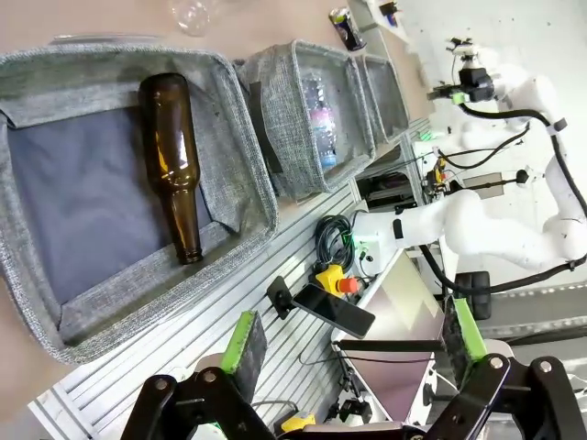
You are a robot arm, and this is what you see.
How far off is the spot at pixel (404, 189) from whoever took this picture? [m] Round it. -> 2.21 m.
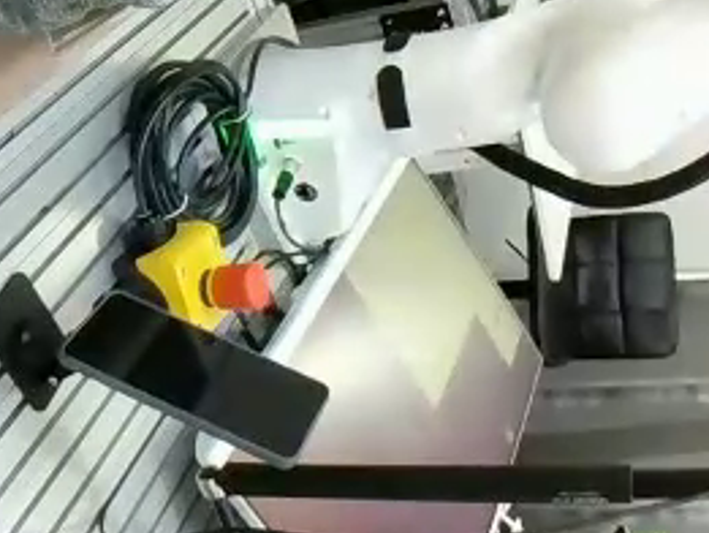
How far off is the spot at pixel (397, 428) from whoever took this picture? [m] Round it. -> 0.98 m.
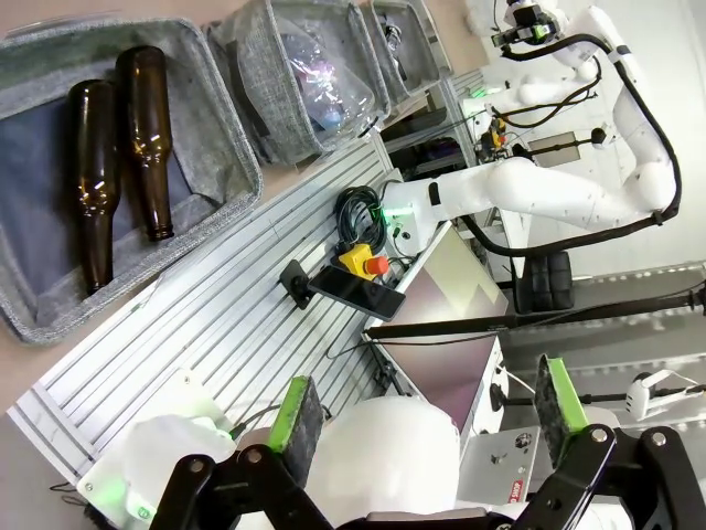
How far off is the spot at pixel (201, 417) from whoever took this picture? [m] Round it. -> 0.52 m.
